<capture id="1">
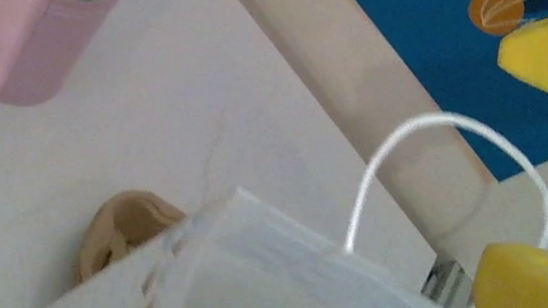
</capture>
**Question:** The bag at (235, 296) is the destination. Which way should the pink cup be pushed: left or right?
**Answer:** right

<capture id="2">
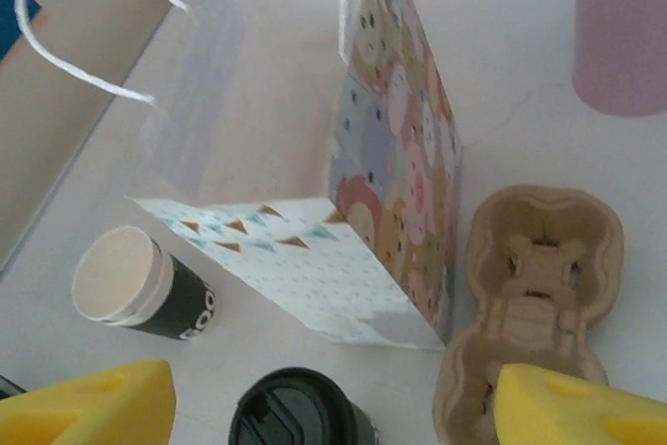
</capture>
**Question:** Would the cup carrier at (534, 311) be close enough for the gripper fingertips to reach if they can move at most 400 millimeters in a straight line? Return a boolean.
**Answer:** true

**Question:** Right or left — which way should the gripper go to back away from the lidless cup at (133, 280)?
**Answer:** right

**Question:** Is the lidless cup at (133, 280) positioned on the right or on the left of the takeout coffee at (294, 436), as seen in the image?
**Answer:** left

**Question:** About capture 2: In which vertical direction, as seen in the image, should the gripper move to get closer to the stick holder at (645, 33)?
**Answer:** up

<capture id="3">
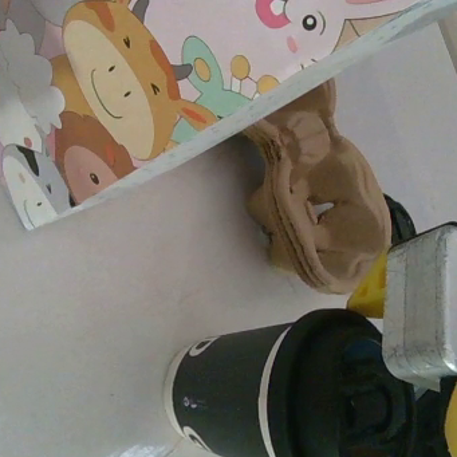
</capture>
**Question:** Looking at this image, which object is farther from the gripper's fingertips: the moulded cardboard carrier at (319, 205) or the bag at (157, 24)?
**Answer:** the moulded cardboard carrier

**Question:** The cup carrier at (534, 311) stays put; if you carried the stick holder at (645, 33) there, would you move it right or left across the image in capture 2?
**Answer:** left

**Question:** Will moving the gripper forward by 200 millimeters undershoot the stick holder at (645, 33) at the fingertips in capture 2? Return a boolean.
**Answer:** true

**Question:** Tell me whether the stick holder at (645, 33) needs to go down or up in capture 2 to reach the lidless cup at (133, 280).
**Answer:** down

